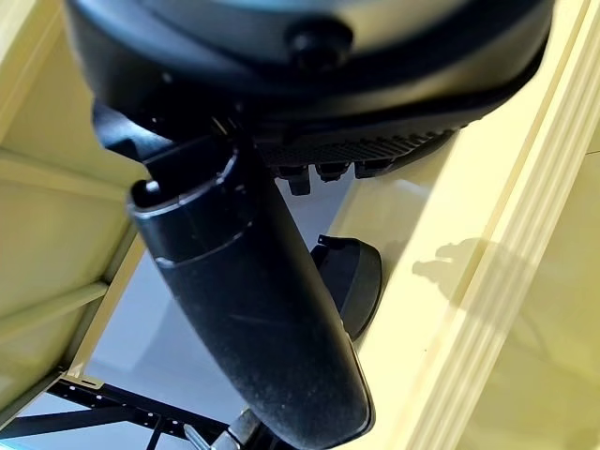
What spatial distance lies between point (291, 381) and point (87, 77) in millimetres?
86

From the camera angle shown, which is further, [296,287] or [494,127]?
[494,127]

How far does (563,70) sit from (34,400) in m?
0.83

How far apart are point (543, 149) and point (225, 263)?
26.5 centimetres

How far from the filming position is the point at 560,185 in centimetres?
22.1

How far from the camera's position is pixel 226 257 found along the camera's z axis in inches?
2.58

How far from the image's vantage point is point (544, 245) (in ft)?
0.73

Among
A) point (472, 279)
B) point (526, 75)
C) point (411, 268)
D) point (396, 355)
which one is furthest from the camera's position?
point (411, 268)

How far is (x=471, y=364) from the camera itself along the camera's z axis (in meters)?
0.22

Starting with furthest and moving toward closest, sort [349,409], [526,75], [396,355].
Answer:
1. [396,355]
2. [349,409]
3. [526,75]

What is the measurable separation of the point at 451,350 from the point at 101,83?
0.827 feet

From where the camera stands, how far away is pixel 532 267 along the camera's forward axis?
221 mm

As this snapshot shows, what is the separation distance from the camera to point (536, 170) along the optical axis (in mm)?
219

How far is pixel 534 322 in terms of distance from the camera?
0.28 metres

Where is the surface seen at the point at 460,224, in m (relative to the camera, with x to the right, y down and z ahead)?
(0.146, -0.008, 0.256)

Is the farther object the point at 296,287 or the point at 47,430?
the point at 47,430

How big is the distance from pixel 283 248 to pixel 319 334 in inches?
1.05

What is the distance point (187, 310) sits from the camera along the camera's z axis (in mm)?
73

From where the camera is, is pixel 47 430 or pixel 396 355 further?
pixel 47 430

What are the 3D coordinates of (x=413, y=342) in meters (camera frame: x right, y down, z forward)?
(0.100, 0.096, 0.248)

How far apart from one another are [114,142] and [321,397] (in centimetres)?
8.5

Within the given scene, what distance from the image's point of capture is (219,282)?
0.223 feet

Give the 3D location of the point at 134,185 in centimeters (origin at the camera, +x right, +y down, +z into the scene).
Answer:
(-3.8, -1.1, 6.5)
